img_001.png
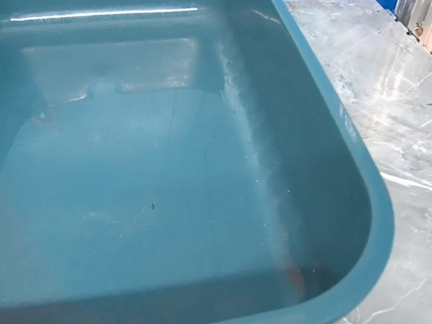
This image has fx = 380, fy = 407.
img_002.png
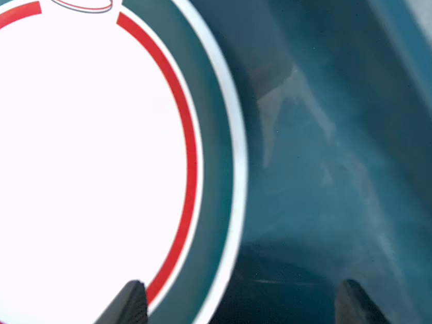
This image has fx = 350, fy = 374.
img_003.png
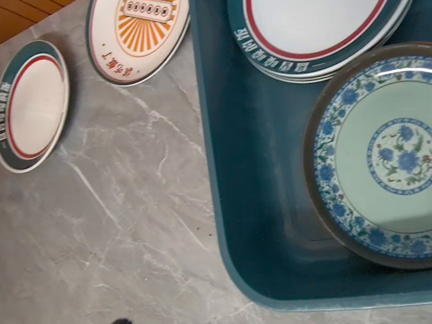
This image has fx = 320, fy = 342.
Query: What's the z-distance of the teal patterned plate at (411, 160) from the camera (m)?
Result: About 0.215 metres.
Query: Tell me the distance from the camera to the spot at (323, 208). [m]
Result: About 0.246 metres.
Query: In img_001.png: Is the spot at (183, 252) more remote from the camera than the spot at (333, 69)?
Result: No.
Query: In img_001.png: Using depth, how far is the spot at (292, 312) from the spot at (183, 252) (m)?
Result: About 0.102 metres.
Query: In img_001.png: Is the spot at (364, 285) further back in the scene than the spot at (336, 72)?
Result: No.
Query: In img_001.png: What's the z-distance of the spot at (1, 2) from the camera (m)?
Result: About 0.343 metres.
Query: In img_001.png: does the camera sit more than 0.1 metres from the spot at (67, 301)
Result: Yes.
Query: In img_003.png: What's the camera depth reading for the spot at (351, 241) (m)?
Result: About 0.231 metres.
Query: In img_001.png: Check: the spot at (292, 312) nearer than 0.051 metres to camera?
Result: No.
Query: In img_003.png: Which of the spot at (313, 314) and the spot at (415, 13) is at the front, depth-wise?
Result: The spot at (415, 13).
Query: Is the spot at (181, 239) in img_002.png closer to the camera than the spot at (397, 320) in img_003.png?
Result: Yes.
